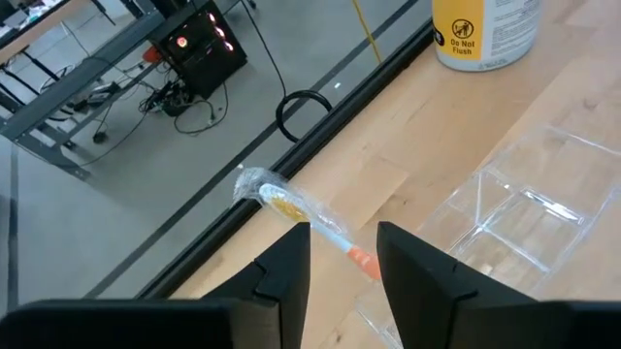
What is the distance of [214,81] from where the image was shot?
2258 millimetres

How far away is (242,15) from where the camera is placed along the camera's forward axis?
9.428 feet

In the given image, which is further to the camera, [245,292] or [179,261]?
[179,261]

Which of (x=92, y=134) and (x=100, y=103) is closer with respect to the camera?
(x=100, y=103)

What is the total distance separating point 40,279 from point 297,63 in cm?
203.2

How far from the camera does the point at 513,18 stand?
31.2 cm

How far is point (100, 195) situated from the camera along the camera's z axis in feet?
6.845

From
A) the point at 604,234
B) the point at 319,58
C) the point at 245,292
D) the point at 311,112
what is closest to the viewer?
the point at 245,292

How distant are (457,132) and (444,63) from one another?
11.1 centimetres

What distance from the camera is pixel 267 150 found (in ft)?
5.609

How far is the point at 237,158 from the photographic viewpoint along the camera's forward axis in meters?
1.766

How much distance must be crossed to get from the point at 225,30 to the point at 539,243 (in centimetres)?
233.0

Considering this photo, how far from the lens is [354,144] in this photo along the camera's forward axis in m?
0.372

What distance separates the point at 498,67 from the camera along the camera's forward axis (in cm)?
35.6

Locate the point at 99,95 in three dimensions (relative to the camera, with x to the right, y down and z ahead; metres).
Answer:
(-1.564, -0.602, 2.280)

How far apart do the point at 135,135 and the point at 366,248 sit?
8.265ft

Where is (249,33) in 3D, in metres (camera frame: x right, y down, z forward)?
(-0.528, -1.206, 2.616)
